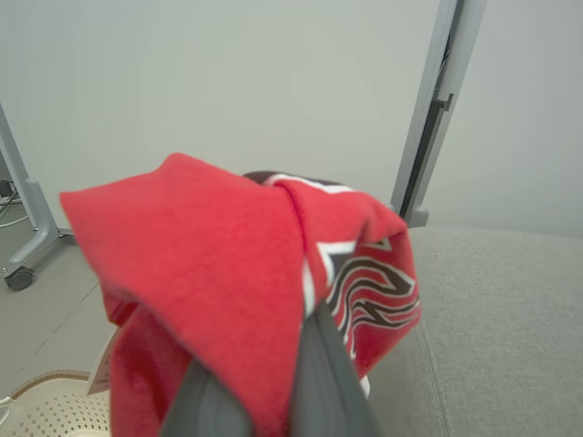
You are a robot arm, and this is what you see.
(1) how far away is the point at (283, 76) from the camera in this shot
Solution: The camera is 58.4 cm from the point at (283, 76).
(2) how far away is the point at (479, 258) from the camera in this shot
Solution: The camera is 37.8 cm from the point at (479, 258).
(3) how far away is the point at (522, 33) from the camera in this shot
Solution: The camera is 51.6 cm from the point at (522, 33).
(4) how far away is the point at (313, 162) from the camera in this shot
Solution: The camera is 67.8 cm from the point at (313, 162).
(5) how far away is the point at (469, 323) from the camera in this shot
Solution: The camera is 29.6 cm from the point at (469, 323).
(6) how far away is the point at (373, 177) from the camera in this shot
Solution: The camera is 69.1 cm from the point at (373, 177).
